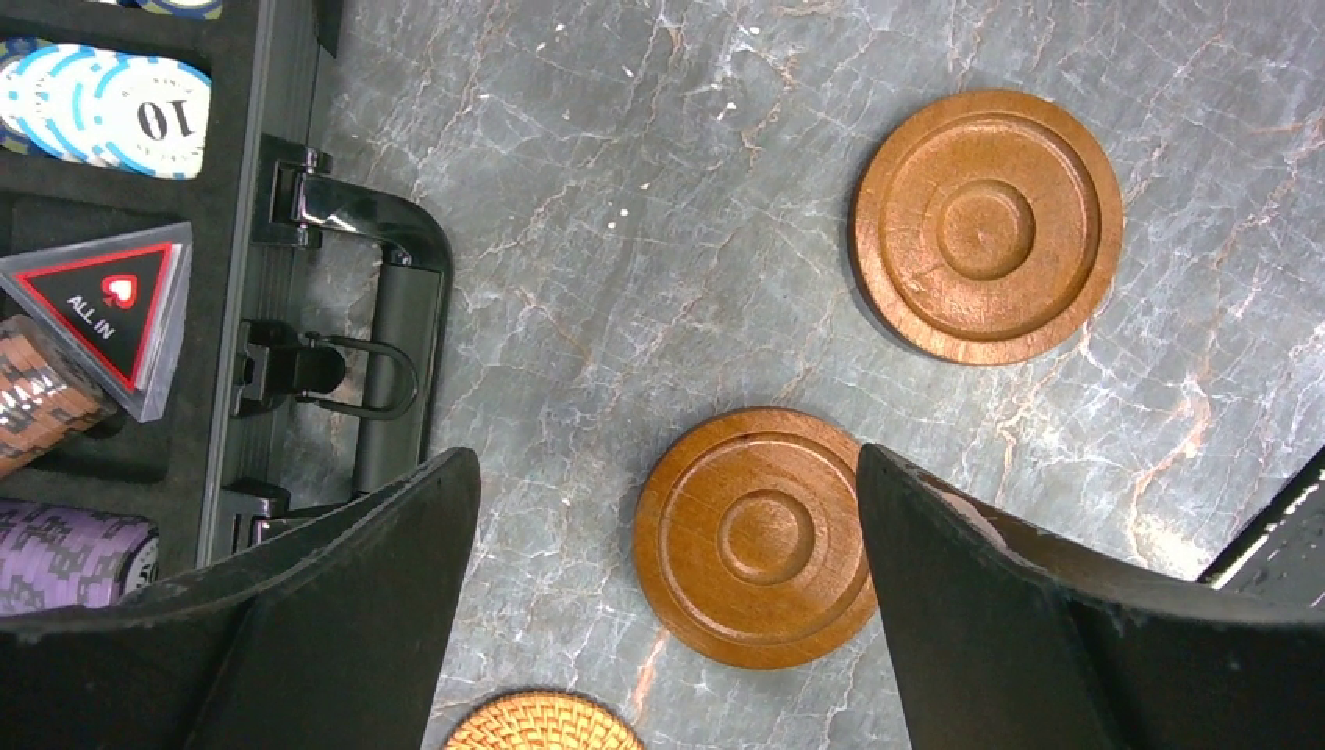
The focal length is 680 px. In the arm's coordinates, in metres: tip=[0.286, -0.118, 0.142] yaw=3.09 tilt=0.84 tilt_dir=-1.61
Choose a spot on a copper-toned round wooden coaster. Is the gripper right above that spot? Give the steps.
Copper-toned round wooden coaster: at (986, 249)
Going straight down, the gripper lands at: (671, 407)
Error right in the picture ≈ 0.129 m
Error up in the picture ≈ 0.064 m
Picture right, in the arm's axes = (cos(yaw), sin(yaw)) = (cos(3.09), sin(3.09)) = (-0.999, 0.052)
Picture up, in the arm's axes = (-sin(yaw), cos(yaw)) = (-0.052, -0.999)
Move = error right · picture right + error up · picture up = 0.129 · (-0.999, 0.052) + 0.064 · (-0.052, -0.999) = (-0.132, -0.057) m
Goal = tip + move = (0.286, -0.118) + (-0.132, -0.057) = (0.154, -0.175) m
Length of the move = √((-0.132)² + (-0.057)²) = 0.144 m
Lined up (within 0.02 m)? 0.144 ≥ 0.02, so no
